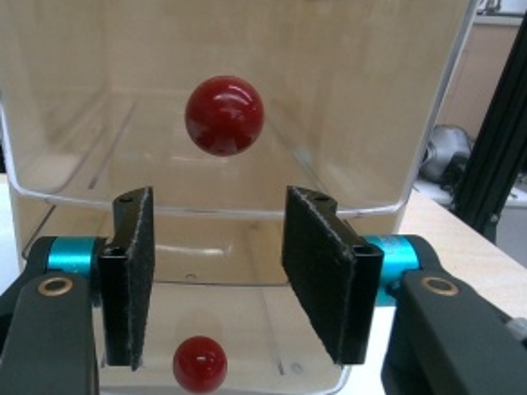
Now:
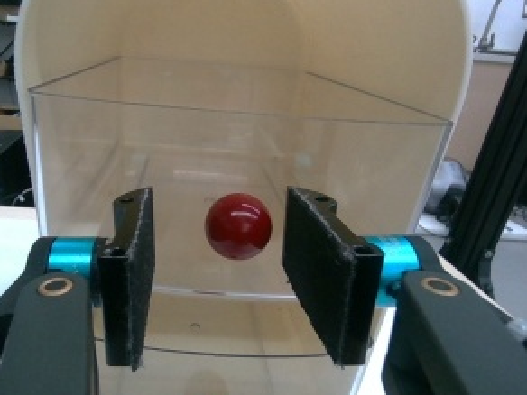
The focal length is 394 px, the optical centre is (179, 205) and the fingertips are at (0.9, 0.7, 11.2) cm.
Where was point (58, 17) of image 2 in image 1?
out of view
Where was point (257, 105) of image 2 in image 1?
[252, 41]
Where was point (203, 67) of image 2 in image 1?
[194, 2]
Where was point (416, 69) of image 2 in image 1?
out of view
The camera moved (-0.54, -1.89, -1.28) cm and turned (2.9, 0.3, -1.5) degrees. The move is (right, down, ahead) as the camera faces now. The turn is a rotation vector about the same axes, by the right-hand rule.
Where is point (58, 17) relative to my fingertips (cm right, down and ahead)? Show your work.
Match in image 1: out of view, so can't triangulate
Depth ≈ 13.6 cm
Right of the camera = (x - centre x) × depth / focal length = (58 - 179) × 13.6 / 394 = -4.2 cm
Down from the camera = (y - centre y) × depth / focal length = (17 - 205) × 13.6 / 394 = -6.5 cm
From the fingertips = (right, down, depth) - fingertips = (-4.2, -6.5, 13.6) - (0.9, 0.7, 11.2) = (-5.1, -7.2, 2.4) cm
If I closed now, would that point be between the fingertips? no
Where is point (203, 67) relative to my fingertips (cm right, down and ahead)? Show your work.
Match in image 1: (194, 2)
Lens distortion: small
With the camera's turn undone = (194, 2) rotated by (-2.9, -0.3, 1.5) degrees = (197, 27)
Disparity in y = 27 - 67 = -40 px
Pixels from centre = 27 - 205 = -178 px
Depth = (focal length × move down - pixels from centre × move ahead) / disparity = (394 × (-1.89) - (-178) × (-1.28)) / (-40) = (-744.66 - 227.84) / (-40) = -972.5 / (-40) = 24.3 cm
Right of the camera = (x - centre x) × depth / focal length = (203 - 179) × 24.3 / 394 = 1.5 cm
Down from the camera = (y - centre y) × depth / focal length = (67 - 205) × 24.3 / 394 = -8.5 cm
From the fingertips = (right, down, depth) - fingertips = (1.5, -8.5, 24.3) - (0.9, 0.7, 11.2) = (0.6, -9.2, 13.1) cm
If I closed now, would that point be between the fingertips? no
